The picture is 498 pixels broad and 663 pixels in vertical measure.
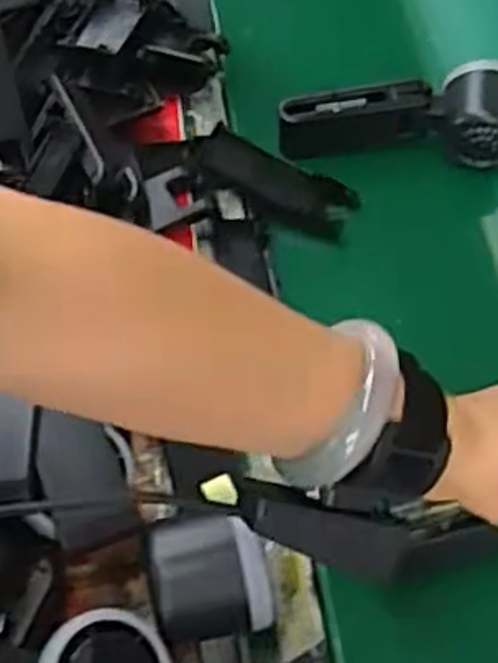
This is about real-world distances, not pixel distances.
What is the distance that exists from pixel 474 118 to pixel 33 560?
37.6 cm

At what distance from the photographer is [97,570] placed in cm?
51.0

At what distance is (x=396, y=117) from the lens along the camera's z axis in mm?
622

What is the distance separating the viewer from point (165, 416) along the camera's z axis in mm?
345

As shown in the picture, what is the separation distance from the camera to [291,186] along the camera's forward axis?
0.626 meters

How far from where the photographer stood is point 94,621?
1.418 ft

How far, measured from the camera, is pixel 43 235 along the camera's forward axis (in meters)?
0.305

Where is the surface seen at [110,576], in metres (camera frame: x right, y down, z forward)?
(-0.072, 0.125, 0.512)

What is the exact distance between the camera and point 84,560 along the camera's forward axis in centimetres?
50.4

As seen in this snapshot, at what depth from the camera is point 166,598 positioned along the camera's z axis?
1.497 feet

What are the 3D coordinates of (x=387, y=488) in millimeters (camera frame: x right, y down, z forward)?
(55, 62, 402)

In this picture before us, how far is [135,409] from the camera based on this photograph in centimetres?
34.0

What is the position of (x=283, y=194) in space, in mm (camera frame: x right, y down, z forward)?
(23, -91, 624)
